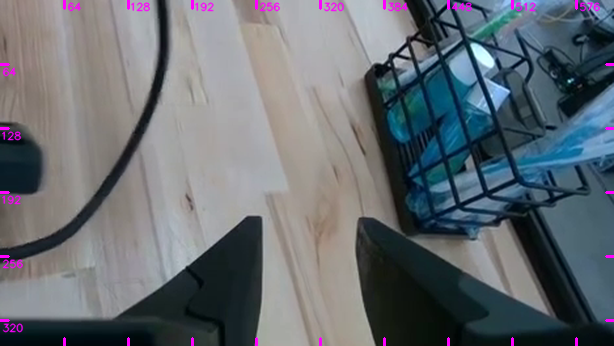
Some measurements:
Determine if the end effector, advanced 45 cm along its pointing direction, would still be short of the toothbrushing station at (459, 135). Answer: no
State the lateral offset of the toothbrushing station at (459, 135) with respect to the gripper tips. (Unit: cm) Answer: The lateral shift required before the jaws line up with the toothbrushing station at (459, 135) is 12.4 cm to the right.
